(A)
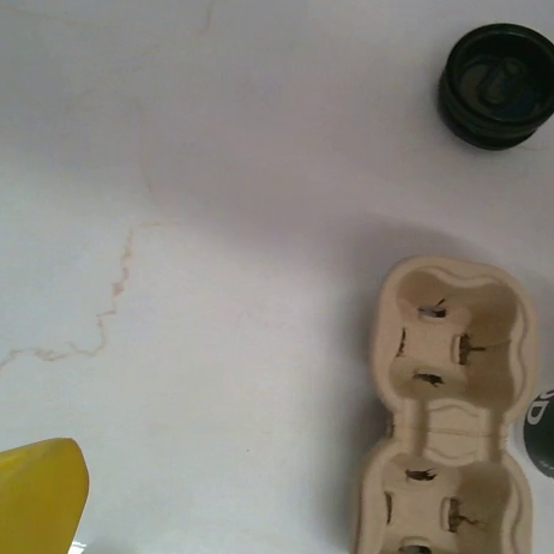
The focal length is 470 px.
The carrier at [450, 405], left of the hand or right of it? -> Right.
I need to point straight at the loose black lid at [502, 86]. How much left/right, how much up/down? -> Right by 0.145 m, up by 0.054 m.
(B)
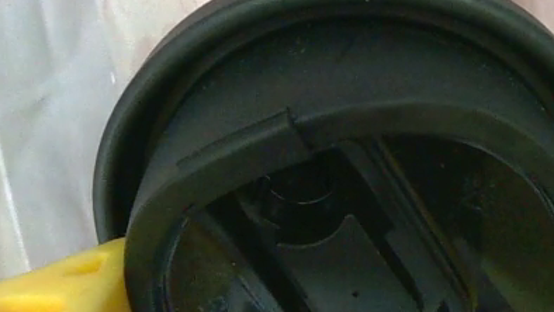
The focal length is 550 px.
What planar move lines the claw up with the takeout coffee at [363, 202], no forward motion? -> Left by 0.000 m, up by 0.024 m.
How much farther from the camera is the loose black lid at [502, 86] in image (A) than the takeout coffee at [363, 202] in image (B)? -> 0.292 m.
